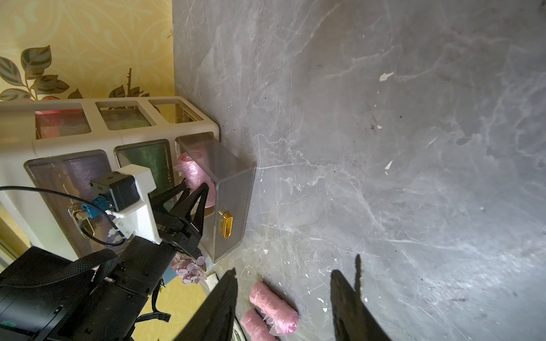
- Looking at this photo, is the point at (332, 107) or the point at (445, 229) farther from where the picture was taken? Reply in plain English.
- The point at (332, 107) is the farther one.
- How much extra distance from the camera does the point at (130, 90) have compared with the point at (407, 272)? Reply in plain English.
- Something like 27.0 centimetres.
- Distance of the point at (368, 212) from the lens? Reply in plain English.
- Roughly 19.2 centimetres.
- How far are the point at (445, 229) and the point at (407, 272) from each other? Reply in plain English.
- Close to 5.5 centimetres.
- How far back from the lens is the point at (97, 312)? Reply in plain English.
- Somewhere near 18.1 centimetres.
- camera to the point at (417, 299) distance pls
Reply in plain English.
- Estimated at 18.0 centimetres.
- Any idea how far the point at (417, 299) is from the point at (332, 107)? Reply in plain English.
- 18.7 centimetres
